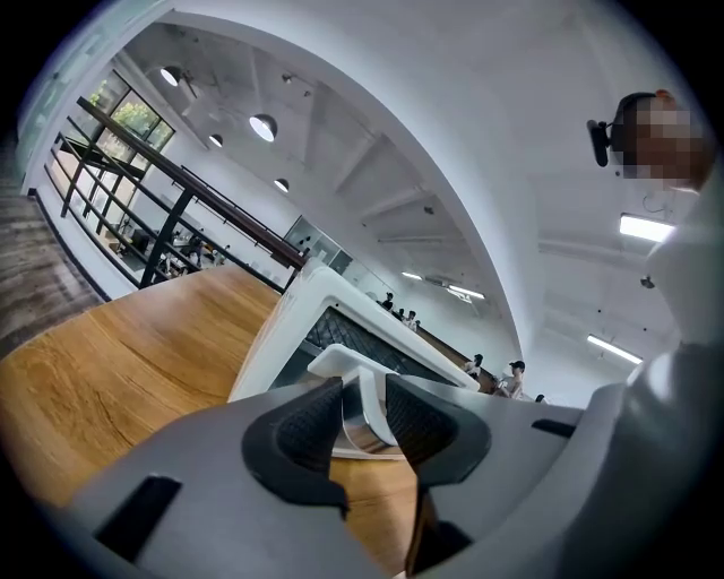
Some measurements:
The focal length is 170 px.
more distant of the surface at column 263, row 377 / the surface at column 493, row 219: The surface at column 493, row 219
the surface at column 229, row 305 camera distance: 44.4 cm
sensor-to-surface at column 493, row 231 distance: 148.6 cm
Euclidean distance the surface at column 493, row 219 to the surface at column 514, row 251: 69.9 cm
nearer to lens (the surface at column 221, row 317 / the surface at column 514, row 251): The surface at column 221, row 317
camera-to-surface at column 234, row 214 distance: 78.1 cm
